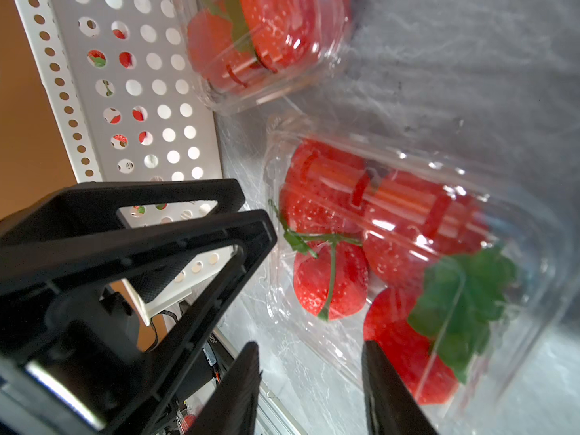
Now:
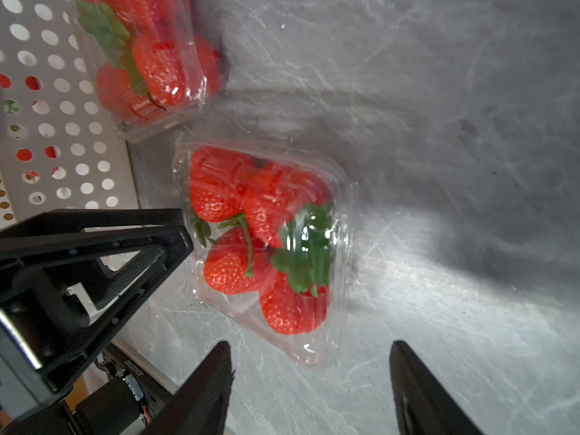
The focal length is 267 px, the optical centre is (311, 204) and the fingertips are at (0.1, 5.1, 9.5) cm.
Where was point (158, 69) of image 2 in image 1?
[271, 11]
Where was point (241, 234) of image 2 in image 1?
[349, 257]
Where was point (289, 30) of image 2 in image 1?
out of view
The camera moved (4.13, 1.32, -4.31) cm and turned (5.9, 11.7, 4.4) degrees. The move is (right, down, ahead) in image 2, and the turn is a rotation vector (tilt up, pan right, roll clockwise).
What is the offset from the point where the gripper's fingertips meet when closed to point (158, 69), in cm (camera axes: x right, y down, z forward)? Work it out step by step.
Same point in image 1: (271, 11)
Lens distortion: small
With the camera's turn undone = (271, 11) rotated by (-5.9, -11.7, -4.4) degrees = (204, 46)
Parallax in x = 204 − 158 = 46 px
Pixels from centre = 204 − 311 = -107 px
Depth = (focal length × move right − pixels from centre × move ahead) ÷ parallax = (267 × 4.13 − (-107) × (-4.31)) ÷ 46 = (1102.71 − 461.17) ÷ 46 = 641.54 ÷ 46 = 13.9 cm
Right of the camera ≈ -8.0 cm
Down from the camera ≈ -6.5 cm
Offset = (right, down, depth) − fingertips = (-8.0, -6.5, 13.9) − (0.1, 5.1, 9.5) = (-8.1, -11.6, 4.4) cm
Would closing now pinch that exact spot? no
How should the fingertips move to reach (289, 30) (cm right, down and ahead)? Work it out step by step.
Same point in image 1: out of view, so can't triangulate
Estimated depth ≈ 13.2 cm
Right of the camera ≈ -1.1 cm
Down from the camera ≈ -8.0 cm
Offset = (right, down, depth) − fingertips = (-1.1, -8.0, 13.2) − (0.1, 5.1, 9.5) = (-1.2, -13.1, 3.7) cm
Would closing now pinch that exact spot? no
